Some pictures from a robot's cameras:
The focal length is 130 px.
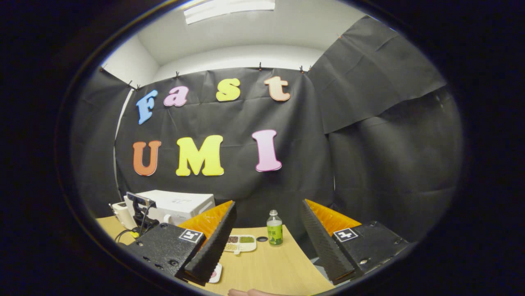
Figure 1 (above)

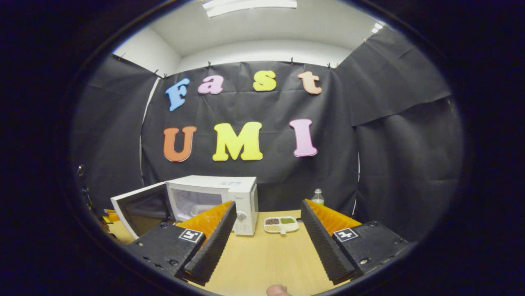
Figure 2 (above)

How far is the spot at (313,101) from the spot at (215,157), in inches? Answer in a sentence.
The spot at (313,101) and the spot at (215,157) sit about 33.6 in from each other.
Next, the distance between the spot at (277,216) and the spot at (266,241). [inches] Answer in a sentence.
Measured point to point, the spot at (277,216) and the spot at (266,241) are 10.2 in apart.
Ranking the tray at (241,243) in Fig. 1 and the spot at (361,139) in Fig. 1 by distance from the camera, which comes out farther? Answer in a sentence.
Between the tray at (241,243) in Fig. 1 and the spot at (361,139) in Fig. 1, the more distant from the lens is the spot at (361,139) in Fig. 1.
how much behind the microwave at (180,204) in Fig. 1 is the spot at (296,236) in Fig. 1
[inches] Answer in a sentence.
Depth-wise, the spot at (296,236) in Fig. 1 exceeds the microwave at (180,204) in Fig. 1 by 12.2 in.
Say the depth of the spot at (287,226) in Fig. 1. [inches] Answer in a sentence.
The distance between the lens and the spot at (287,226) in Fig. 1 is 28.6 in.
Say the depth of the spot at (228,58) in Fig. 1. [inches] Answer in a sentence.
In camera coordinates, the spot at (228,58) in Fig. 1 has a depth of 40.3 in.
